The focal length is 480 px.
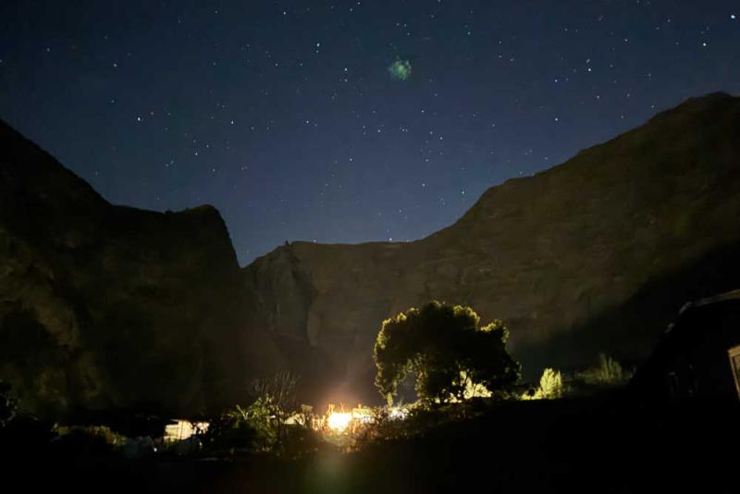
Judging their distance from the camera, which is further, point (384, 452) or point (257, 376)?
point (257, 376)

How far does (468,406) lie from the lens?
58.0ft

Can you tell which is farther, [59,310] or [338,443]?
[59,310]

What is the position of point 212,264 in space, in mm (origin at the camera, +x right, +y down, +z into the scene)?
(-23213, 2519, 70562)

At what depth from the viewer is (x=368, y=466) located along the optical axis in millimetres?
10891

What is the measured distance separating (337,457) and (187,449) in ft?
21.2

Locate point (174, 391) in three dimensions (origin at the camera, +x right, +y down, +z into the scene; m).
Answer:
(-22.81, 16.88, 55.91)

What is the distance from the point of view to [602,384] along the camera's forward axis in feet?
95.6

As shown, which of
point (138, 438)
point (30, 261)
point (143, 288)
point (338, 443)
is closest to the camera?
point (338, 443)

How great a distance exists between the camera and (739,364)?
10406mm

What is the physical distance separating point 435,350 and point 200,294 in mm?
46671

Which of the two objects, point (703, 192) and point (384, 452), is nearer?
point (384, 452)

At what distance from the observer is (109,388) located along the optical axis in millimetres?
48094

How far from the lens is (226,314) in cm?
6956

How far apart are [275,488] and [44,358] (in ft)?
137

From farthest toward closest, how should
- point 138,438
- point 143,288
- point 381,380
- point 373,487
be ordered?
point 143,288, point 381,380, point 138,438, point 373,487

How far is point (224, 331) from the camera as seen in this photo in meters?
67.4

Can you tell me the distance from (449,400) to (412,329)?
15.0 ft

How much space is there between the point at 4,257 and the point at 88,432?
33659 mm

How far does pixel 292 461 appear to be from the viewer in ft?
36.2

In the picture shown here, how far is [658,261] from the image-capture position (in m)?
79.4

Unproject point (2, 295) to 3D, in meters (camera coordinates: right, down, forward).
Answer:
(-32.12, 4.24, 41.88)

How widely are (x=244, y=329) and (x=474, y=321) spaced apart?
5123 centimetres
